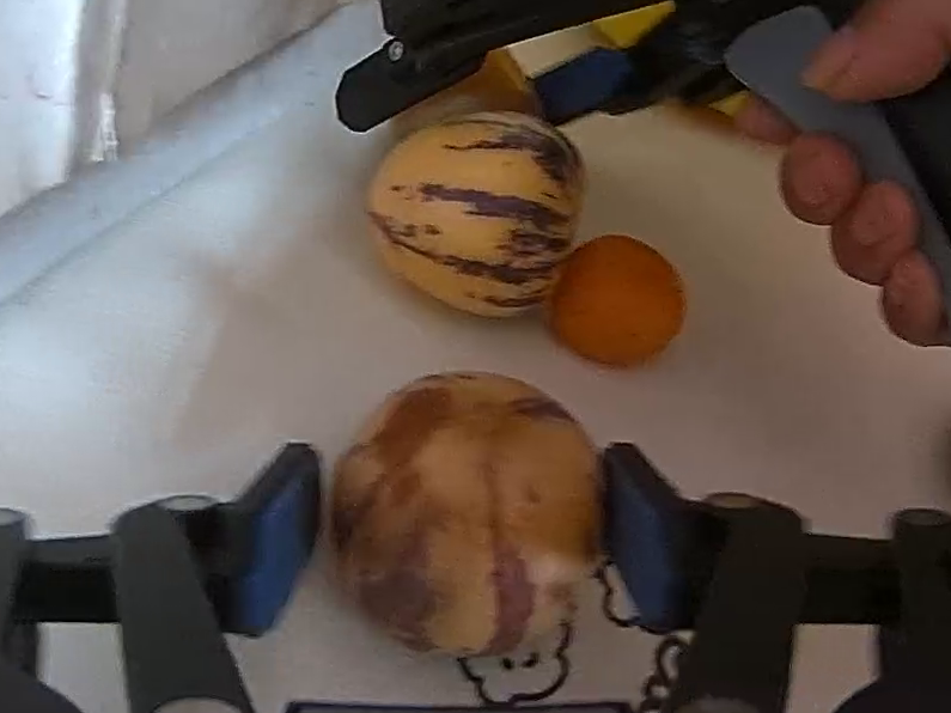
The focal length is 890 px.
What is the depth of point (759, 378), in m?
0.238
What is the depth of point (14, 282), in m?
0.174
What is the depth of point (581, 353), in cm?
22.1
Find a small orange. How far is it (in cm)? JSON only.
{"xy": [617, 303], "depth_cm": 21.3}
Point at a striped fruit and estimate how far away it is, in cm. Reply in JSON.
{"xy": [479, 200], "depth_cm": 19.7}
